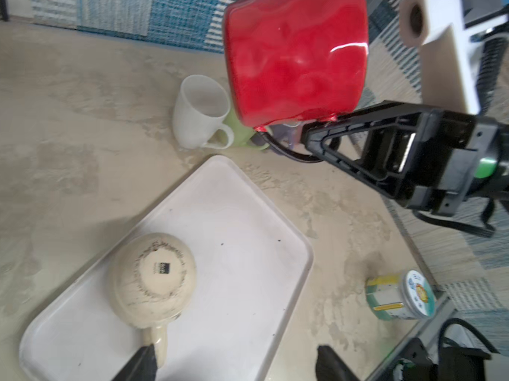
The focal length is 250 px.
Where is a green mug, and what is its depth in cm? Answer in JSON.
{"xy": [244, 135], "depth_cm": 46.9}
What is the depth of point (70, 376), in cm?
26.7
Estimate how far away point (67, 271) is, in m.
0.305
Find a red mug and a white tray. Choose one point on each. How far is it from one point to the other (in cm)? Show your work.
Red mug: at (296, 38), depth ≈ 15.0 cm
White tray: at (251, 251), depth ≈ 43.1 cm
Offset in the image plane ≈ 18.3 cm
Depth offset = 43.1 - 15.0 = 28.1 cm
Total distance = √(offset in the image plane² + depth offset²) = √(18.3² + 28.1²) = 33.5 cm
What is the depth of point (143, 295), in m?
0.252
